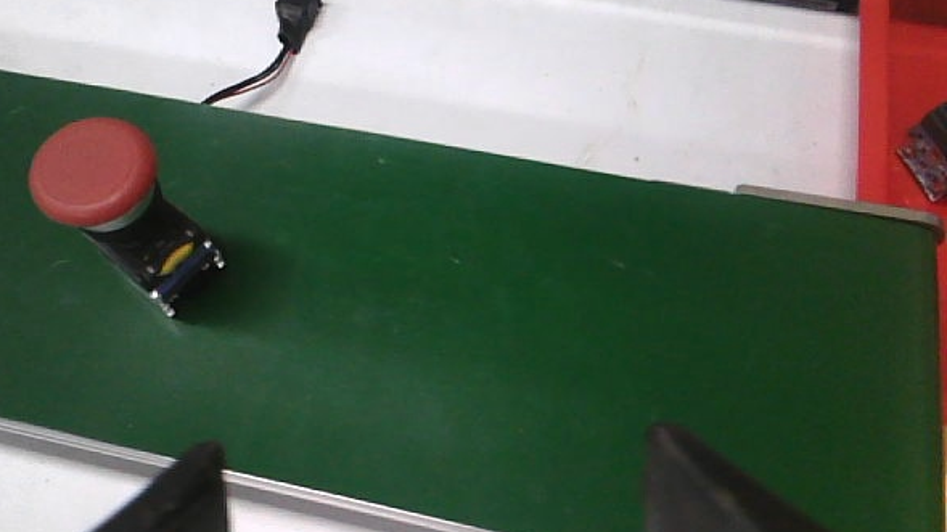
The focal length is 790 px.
- forward distance from the gripper tips along the gripper's axis to the small black connector at column 298, row 4: 36.5 cm
- up-down alignment to the red button, tool frame: up: 2.0 cm
- gripper lateral delta to the red button: left: 9.9 cm
- fingertip advance needed to reach the red button: 12.7 cm
- the small black connector at column 298, row 4 left/right of gripper: left
